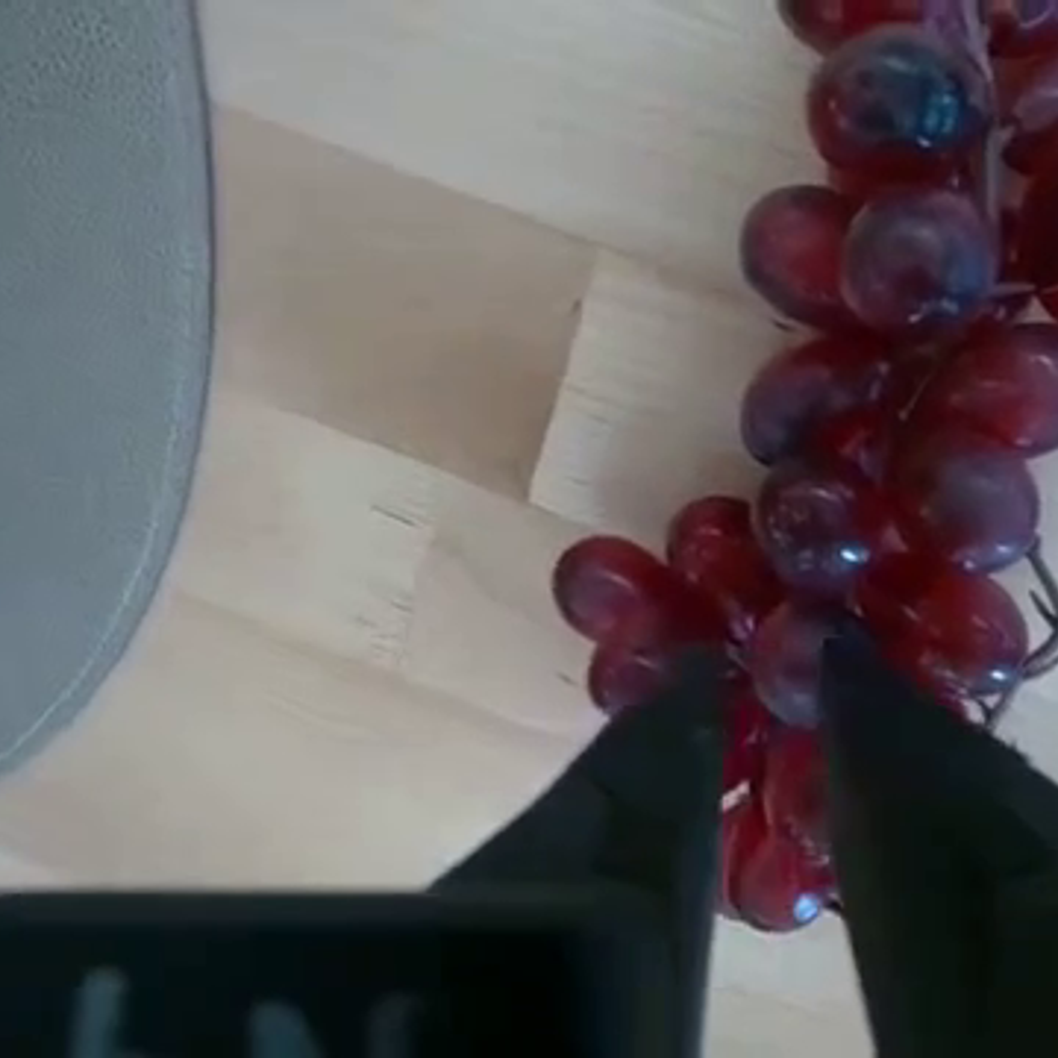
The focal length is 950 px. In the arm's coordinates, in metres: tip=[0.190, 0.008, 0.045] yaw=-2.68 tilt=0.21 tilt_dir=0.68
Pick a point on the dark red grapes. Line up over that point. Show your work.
Dark red grapes: pixel (912, 442)
Going straight down, the gripper lands at: (778, 611)
Offset right in the image ~ 0.015 m
Offset up in the image ~ 0.023 m
Image right, in the arm's axes = (cos(yaw), sin(yaw)) = (cos(-2.68), sin(-2.68)) = (-0.895, -0.445)
Image up, in the arm's axes = (-sin(yaw), cos(yaw)) = (0.445, -0.895)
Move = offset right * image right + offset up * image up = 0.015 * (-0.895, -0.445) + 0.023 * (0.445, -0.895) = (-0.003, -0.027) m
Target = tip + move = (0.190, 0.008) + (-0.003, -0.027) = (0.187, -0.019) m
Length of the move = sqrt((-0.003)**2 + (-0.027)**2) = 0.027 m
Lined up before moving (within 0.02 m)? 0.027 >= 0.02, so no
